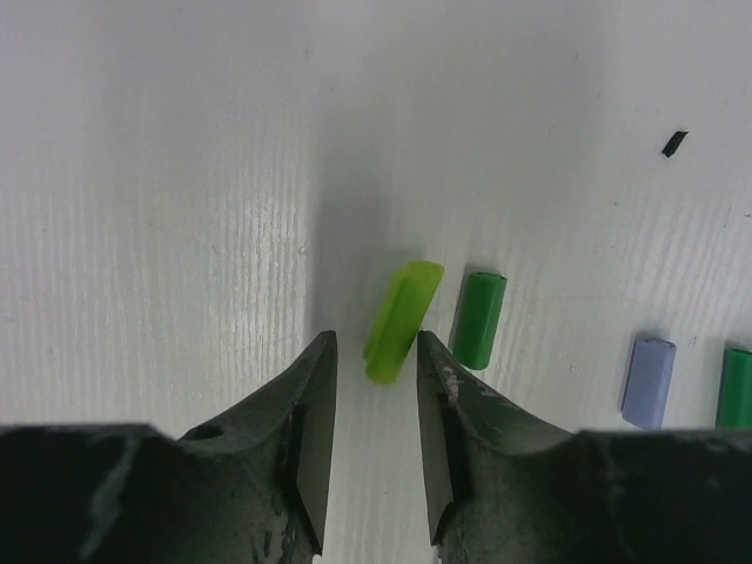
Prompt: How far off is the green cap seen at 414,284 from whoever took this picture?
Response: About 0.138 m.

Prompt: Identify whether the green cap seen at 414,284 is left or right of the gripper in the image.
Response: Looks like right.

